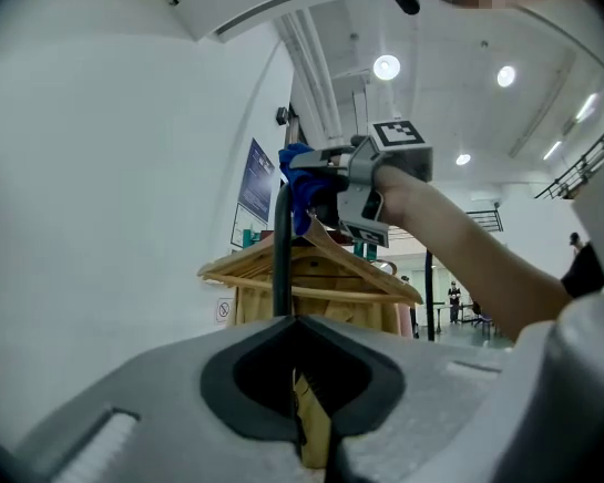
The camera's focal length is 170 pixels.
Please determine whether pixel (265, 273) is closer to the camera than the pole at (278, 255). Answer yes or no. no
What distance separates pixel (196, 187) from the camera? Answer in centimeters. It's about 56.5 cm away.
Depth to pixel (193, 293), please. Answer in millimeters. Looks like 548 mm.
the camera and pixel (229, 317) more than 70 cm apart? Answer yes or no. no
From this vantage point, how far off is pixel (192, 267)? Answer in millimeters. Around 550 mm.
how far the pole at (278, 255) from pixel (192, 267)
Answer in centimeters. I get 51.4 cm.
